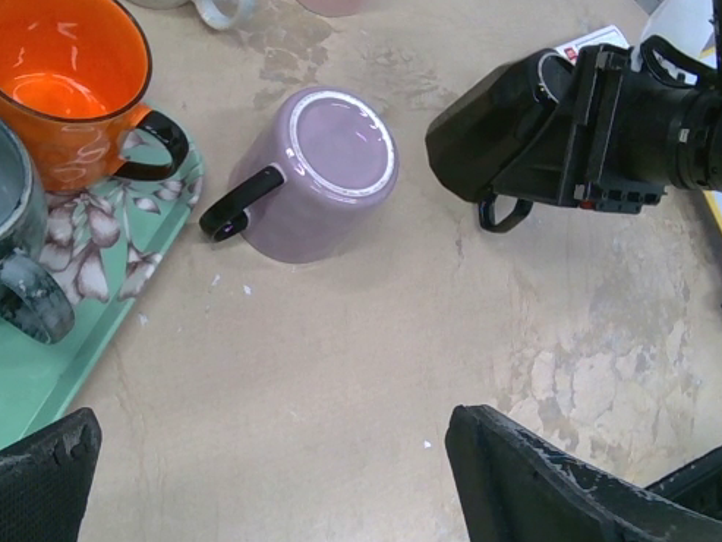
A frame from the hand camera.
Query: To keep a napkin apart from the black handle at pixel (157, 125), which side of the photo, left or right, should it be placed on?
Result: Right.
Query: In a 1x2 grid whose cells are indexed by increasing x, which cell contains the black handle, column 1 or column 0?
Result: Column 0.
